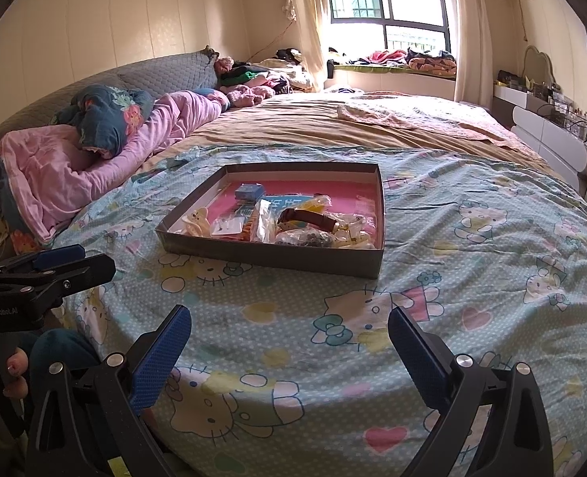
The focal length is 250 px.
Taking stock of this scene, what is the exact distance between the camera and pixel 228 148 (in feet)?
2.322

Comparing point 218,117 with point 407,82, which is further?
point 407,82

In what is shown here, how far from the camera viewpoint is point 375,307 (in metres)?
0.222

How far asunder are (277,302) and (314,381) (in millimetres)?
94

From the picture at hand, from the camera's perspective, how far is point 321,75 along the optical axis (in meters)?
2.206

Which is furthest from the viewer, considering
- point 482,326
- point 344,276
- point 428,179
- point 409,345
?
point 428,179

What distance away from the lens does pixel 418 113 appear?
0.878m

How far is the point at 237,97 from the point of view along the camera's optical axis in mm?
1539

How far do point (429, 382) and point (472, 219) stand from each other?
32.3 cm

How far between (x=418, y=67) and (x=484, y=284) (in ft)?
9.456

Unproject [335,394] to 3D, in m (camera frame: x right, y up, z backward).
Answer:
(0.031, -0.113, -0.150)

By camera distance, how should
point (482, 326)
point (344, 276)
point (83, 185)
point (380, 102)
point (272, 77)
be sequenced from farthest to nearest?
point (272, 77) > point (380, 102) > point (83, 185) > point (344, 276) > point (482, 326)

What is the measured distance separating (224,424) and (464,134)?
94.4 cm

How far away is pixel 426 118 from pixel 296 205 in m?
0.813

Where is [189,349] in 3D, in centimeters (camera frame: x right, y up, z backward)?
(-10.0, -10.8, -20.4)

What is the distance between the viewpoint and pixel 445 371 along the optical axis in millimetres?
61

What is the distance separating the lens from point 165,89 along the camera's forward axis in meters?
1.421

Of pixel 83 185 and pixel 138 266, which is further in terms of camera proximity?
pixel 83 185

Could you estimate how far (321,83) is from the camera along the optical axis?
2239 mm

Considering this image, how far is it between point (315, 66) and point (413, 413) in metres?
2.844

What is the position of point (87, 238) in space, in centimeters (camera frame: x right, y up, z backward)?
(-45.0, 0.1, -39.4)

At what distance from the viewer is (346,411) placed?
13.8cm
